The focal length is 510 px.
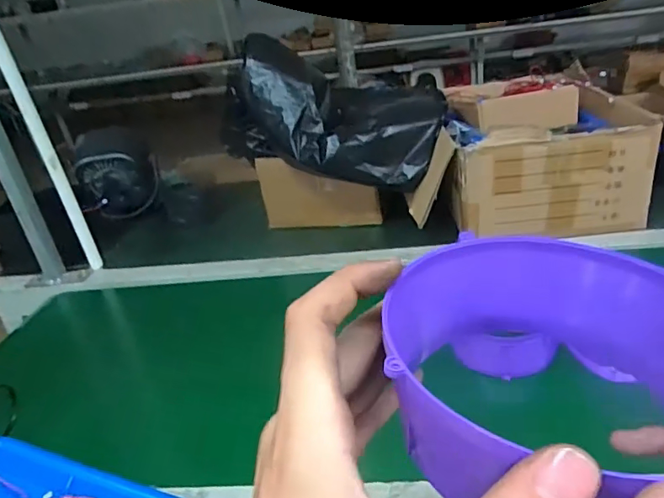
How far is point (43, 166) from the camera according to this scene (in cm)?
86.4

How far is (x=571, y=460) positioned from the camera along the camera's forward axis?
0.384 ft

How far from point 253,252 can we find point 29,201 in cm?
36.7

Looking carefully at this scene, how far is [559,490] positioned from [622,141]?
0.731 metres

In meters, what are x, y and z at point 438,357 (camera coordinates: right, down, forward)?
(0.123, 0.125, 0.578)

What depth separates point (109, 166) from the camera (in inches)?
41.40

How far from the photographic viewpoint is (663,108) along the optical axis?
1649mm

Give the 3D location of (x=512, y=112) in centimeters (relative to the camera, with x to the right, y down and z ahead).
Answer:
(30.7, -23.2, 84.2)

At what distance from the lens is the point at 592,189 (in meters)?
0.745

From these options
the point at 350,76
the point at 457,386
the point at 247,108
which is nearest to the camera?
the point at 457,386

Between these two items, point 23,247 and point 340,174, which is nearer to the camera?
point 340,174

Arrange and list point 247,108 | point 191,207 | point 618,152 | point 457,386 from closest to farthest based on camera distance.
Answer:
1. point 457,386
2. point 618,152
3. point 247,108
4. point 191,207

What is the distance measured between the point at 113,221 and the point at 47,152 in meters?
0.233

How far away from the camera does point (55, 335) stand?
2.843ft

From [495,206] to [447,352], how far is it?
0.946 ft

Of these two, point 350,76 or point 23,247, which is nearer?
point 23,247

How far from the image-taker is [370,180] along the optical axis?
80.3cm

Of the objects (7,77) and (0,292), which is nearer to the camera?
(7,77)

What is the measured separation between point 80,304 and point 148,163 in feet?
1.074

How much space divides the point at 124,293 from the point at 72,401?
0.270 metres

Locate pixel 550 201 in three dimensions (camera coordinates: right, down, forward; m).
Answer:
(0.330, -0.072, 0.745)

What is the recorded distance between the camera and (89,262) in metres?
0.928

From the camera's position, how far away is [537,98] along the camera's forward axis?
830 millimetres
